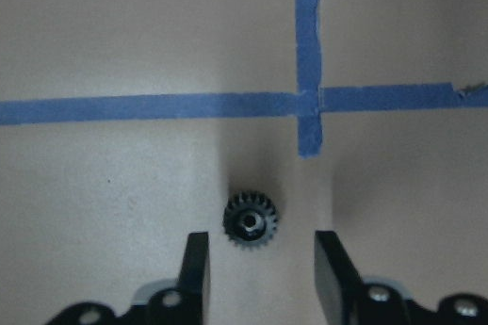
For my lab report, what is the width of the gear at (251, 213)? 22 mm
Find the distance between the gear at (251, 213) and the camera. 175 mm
